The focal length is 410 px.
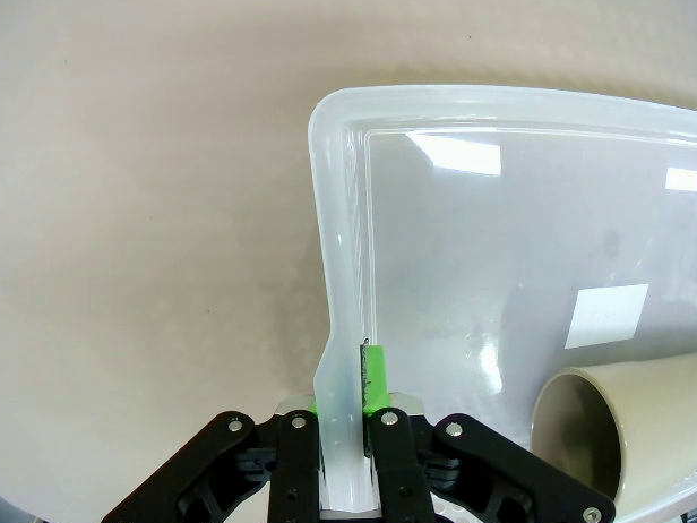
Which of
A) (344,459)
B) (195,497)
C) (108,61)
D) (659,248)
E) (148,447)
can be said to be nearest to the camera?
(195,497)

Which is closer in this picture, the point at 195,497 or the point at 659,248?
the point at 195,497

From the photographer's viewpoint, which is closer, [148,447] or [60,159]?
[60,159]

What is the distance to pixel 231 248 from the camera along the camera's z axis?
180 millimetres

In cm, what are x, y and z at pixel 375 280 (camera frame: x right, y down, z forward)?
(1.2, 0.8, 18.0)

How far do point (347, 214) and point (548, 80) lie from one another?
0.346 feet

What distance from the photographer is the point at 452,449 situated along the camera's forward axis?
0.097 metres

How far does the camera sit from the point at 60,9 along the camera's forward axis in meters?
0.134

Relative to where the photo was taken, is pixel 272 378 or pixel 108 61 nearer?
pixel 108 61

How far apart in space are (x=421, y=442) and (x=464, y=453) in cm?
1.3

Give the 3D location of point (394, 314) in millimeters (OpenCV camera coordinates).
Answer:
(21, 24, 187)

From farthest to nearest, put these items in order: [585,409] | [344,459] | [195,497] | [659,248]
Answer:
[585,409], [659,248], [344,459], [195,497]

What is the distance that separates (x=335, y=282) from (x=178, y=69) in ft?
0.365

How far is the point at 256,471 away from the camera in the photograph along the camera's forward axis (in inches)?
4.03

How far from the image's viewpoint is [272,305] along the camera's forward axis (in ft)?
0.625

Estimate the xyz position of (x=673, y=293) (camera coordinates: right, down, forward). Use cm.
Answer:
(18.4, 1.8, 17.9)

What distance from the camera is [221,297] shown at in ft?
0.621

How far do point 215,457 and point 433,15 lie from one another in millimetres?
170

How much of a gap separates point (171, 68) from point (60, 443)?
0.943 feet

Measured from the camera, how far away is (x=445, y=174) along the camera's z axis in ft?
0.525

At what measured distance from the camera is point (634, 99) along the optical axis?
0.146 meters

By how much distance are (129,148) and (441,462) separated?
174 mm

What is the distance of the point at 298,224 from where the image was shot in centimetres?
17.5
